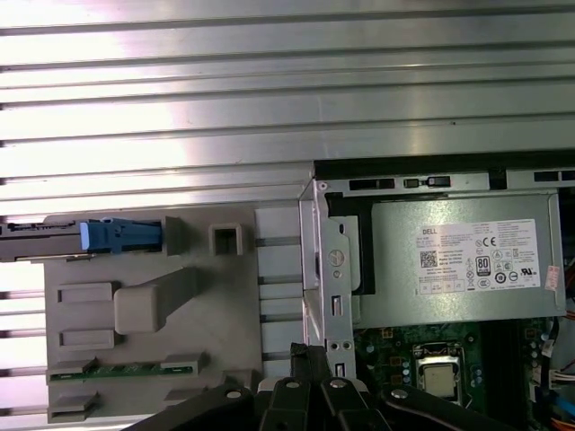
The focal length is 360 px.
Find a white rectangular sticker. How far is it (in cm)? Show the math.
Location: (491, 255)
Endpoints: (417, 260), (538, 252)
Apparent size = sqrt((538 - 417)^2 + (260 - 252)^2) = 121 px
True size ≈ 7.6 cm
Distance from the camera = focal length * true size / apparent size = 360 * 7.6 / 121 = 22.6 cm
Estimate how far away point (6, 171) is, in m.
0.370
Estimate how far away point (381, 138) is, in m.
0.380
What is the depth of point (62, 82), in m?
0.374
